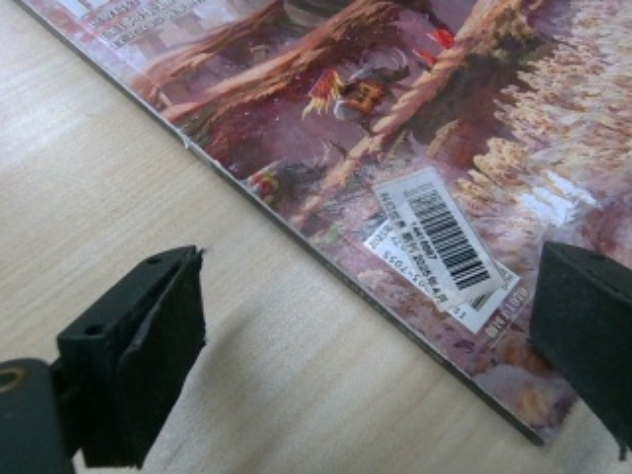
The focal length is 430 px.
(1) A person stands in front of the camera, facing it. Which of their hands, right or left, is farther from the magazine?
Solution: Right.
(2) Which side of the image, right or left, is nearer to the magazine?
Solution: Right.
